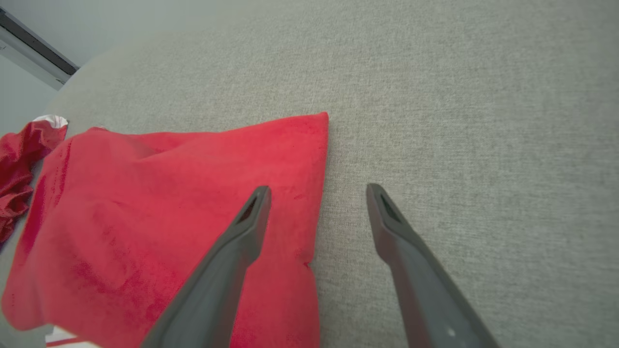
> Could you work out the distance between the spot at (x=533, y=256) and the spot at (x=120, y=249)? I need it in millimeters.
Approximately 217 millimeters.
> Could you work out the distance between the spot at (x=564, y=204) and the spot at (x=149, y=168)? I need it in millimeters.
Approximately 230 millimeters.
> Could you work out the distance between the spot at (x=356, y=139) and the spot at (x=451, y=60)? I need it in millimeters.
Approximately 89 millimeters.
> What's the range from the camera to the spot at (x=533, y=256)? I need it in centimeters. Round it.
Approximately 11 centimeters.
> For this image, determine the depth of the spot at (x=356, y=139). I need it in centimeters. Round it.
Approximately 16 centimeters.
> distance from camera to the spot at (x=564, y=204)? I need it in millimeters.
Approximately 111 millimeters.
